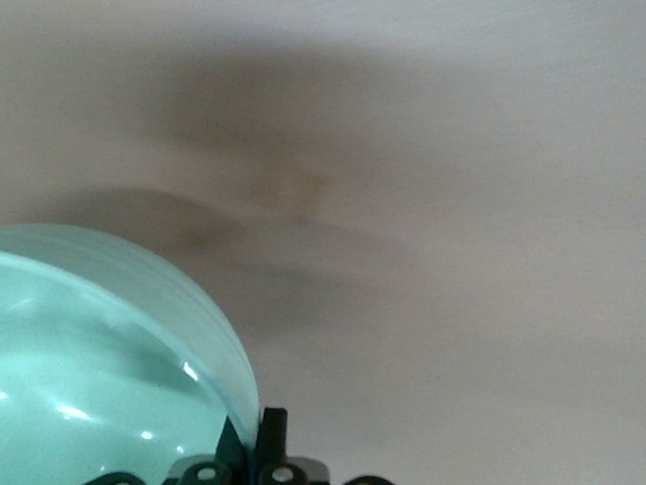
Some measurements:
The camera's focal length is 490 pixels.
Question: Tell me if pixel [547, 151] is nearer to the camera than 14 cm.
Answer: No

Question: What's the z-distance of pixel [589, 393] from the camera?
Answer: Maybe 24.4 cm.

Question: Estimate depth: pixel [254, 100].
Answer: Depth: 18.9 cm.

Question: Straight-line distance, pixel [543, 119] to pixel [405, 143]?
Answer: That's roughly 5.1 cm.

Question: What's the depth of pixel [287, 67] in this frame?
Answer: The depth is 18.5 cm.

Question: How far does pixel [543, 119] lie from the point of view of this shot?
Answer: Approximately 19.2 cm.

